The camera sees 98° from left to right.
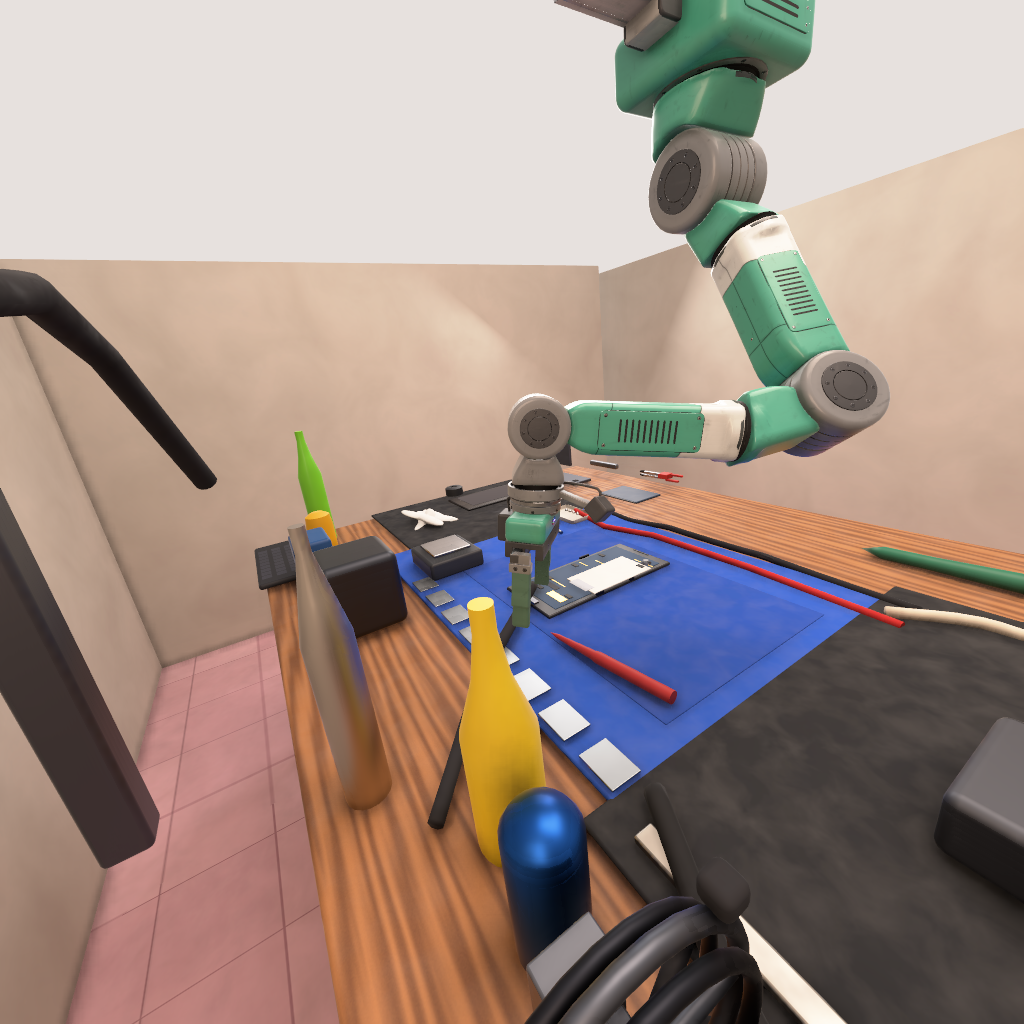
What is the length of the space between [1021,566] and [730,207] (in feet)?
3.014

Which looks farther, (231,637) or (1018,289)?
(231,637)

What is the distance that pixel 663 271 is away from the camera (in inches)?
111.24

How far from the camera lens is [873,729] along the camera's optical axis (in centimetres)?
53.7

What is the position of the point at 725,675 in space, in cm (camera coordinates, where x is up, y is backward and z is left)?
(-24.0, -64.8, -31.4)

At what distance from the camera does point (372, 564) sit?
0.848m

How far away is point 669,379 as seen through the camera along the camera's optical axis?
299.3 centimetres

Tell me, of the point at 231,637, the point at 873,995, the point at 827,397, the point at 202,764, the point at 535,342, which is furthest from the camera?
the point at 535,342

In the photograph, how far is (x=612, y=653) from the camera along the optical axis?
2.377ft

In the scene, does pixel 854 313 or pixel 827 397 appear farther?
pixel 854 313

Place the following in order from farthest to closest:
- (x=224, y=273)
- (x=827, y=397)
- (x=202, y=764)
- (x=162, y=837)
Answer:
(x=224, y=273)
(x=202, y=764)
(x=162, y=837)
(x=827, y=397)

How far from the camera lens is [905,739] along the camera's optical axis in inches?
20.43

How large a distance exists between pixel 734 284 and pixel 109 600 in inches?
93.48

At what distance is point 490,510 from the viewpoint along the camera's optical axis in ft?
5.041

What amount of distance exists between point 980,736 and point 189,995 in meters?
1.544

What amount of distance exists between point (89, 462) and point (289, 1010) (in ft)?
6.773

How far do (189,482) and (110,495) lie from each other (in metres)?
0.290

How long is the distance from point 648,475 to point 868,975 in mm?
1418

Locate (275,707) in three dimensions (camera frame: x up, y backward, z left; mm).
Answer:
(-804, -1814, 972)

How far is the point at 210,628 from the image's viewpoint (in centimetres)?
224.9

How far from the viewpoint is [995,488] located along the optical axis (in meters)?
1.795

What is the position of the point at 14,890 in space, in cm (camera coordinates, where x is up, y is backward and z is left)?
(-78.0, -90.9, 102.5)

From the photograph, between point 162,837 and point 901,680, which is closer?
point 901,680
